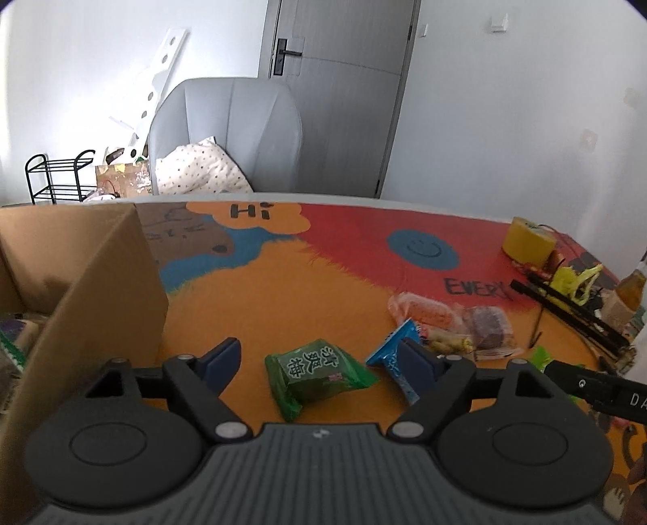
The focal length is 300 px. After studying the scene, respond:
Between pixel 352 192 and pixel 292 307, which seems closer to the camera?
pixel 292 307

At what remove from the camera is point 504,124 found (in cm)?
83.5

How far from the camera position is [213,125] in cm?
83.6

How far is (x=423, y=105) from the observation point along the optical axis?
139.4 cm

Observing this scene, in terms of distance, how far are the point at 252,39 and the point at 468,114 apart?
4.071 ft

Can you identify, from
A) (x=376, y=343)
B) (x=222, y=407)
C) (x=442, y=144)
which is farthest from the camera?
(x=442, y=144)

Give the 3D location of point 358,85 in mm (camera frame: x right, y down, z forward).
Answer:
(244, -1127, 1575)

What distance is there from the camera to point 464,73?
1009 millimetres

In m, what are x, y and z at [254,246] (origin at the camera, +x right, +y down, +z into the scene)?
(-0.068, -0.026, 0.315)

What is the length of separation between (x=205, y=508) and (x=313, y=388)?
0.128 m

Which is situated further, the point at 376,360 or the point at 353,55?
the point at 353,55

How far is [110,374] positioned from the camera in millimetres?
79

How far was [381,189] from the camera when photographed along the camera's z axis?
6.606ft

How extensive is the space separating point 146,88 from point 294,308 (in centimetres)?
175.0

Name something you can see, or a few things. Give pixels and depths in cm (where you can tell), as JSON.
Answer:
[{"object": "grey chair", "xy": [227, 133], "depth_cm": 86.2}, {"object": "blue packet", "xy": [394, 355]}, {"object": "cardboard box", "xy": [81, 278], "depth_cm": 9.0}, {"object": "dark green snack packet", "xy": [313, 371], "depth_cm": 16.4}]

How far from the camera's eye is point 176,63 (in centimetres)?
130.3

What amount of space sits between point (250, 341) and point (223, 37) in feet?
5.952

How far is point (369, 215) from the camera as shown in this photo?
1.368 feet
